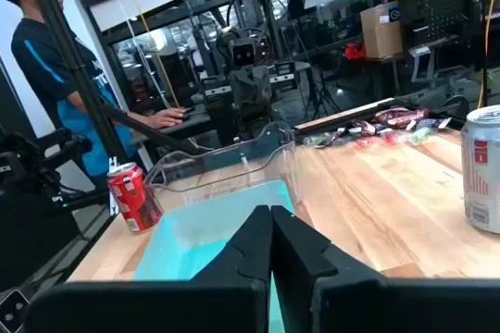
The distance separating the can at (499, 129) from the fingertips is 27.5 centimeters.
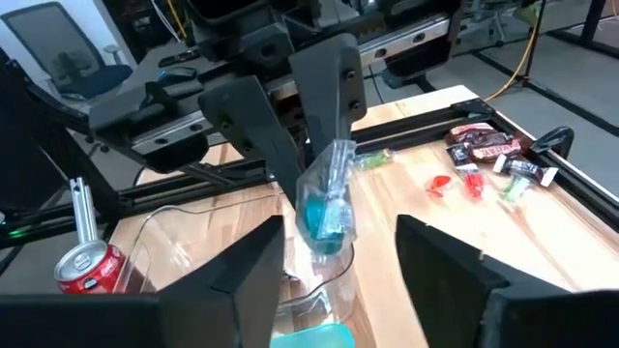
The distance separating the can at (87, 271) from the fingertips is 35.0 centimeters.
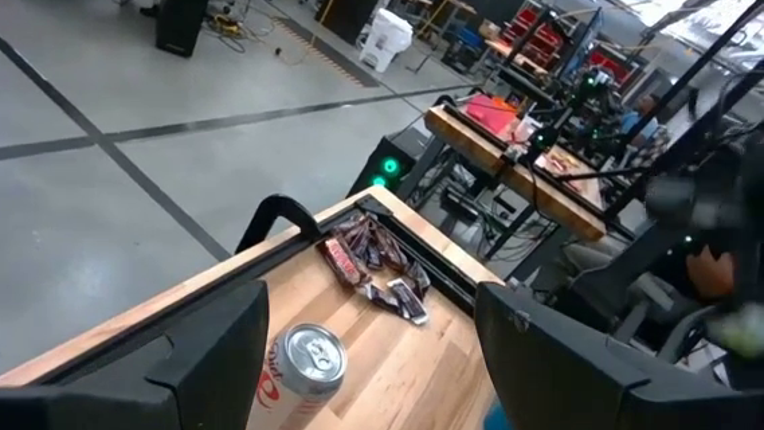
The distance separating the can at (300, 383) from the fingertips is 24.0 centimeters.
